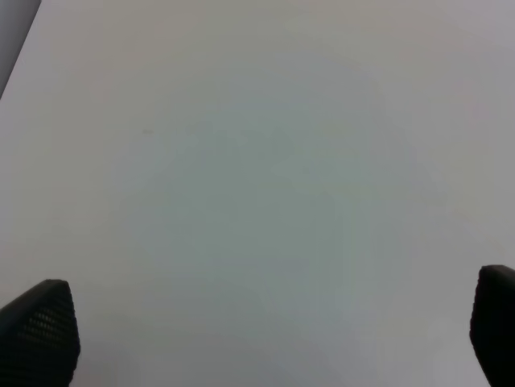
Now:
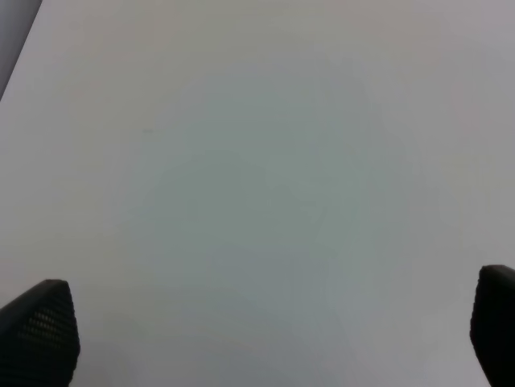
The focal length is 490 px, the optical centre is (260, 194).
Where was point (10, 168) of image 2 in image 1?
[9, 167]
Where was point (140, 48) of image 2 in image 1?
[140, 47]
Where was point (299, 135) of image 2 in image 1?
[300, 135]
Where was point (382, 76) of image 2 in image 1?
[383, 76]
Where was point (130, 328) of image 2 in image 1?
[130, 328]
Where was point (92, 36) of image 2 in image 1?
[92, 35]
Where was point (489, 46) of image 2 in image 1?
[490, 46]
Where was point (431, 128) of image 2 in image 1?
[432, 128]
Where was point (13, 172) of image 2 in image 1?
[12, 171]
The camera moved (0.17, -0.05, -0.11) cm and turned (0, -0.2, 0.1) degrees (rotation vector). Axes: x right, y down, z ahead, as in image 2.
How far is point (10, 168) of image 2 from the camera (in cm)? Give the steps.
Match in image 1: (9, 167)
Lens distortion: small
Without the rotation = (9, 167) rotated by (0, 0.2, -0.1) degrees = (11, 167)
Parallax in x = 11 - 10 = 1 px, too small to triangulate
Depth by eye ≈ 43.9 cm
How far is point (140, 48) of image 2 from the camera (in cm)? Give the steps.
Match in image 1: (140, 47)
Lens distortion: small
Without the rotation = (140, 47) rotated by (0, 0.2, -0.1) degrees = (142, 47)
Parallax in x = 142 - 140 = 2 px, too small to triangulate
Depth by eye ≈ 51.8 cm
